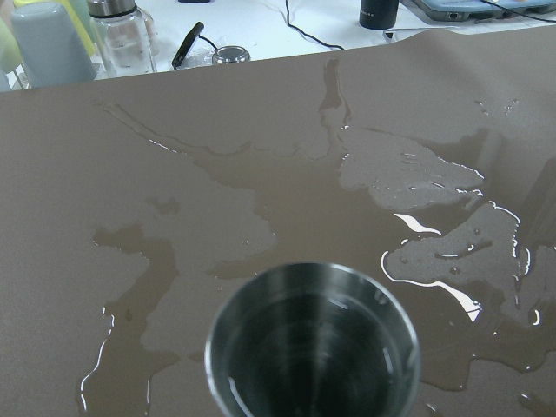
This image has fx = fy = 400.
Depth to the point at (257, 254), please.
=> 0.259 m.
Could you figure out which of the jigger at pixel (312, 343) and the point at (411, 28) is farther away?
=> The point at (411, 28).
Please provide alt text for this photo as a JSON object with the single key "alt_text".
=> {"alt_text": "A shiny open cup in the foreground, with liquid spilled across a dull brown surface and assorted items along the far edge."}
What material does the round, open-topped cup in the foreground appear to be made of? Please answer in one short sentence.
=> The cup appears to be made of metal.
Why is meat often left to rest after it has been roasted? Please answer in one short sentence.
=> Resting helps the meat retain its juices when it is carved.
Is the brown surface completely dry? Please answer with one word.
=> No
